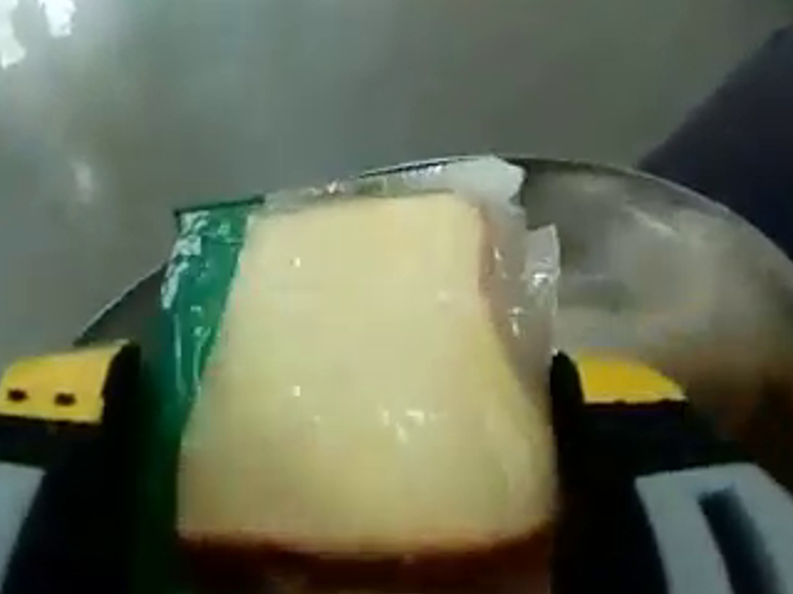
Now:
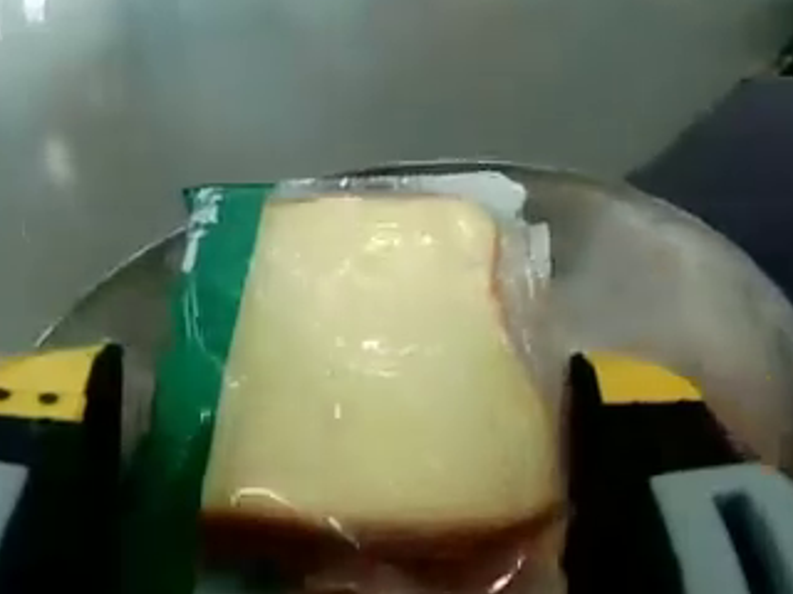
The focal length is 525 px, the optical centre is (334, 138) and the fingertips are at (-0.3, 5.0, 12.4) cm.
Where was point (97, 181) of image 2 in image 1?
[123, 194]
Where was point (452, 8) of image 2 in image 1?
out of view
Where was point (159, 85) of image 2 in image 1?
[182, 94]
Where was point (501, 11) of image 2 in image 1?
out of view
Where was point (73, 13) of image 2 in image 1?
[95, 26]
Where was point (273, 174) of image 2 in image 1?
[280, 182]
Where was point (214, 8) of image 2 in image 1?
[233, 10]
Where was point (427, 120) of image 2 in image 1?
[456, 108]
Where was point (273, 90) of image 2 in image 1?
[297, 90]
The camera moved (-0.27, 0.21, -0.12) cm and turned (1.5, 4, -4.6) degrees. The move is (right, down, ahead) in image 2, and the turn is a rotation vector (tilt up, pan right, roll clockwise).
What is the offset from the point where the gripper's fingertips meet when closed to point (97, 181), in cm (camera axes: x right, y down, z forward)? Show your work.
Match in image 1: (123, 194)
Lens distortion: too large to triangulate
Depth ≈ 23.5 cm
Right of the camera ≈ -11.4 cm
Down from the camera ≈ 2.1 cm
From the fingertips = (right, down, depth) − fingertips = (-11.4, 2.1, 23.5) − (-0.3, 5.0, 12.4) = (-11.1, -2.9, 11.1) cm
Between the fingers? no
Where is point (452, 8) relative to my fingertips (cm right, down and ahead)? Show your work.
Match in image 1: out of view, so can't triangulate
Depth ≈ 29.7 cm
Right of the camera ≈ 7.0 cm
Down from the camera ≈ -7.6 cm
From the fingertips = (right, down, depth) − fingertips = (7.0, -7.6, 29.7) − (-0.3, 5.0, 12.4) = (7.3, -12.6, 17.3) cm
Between the fingers? no
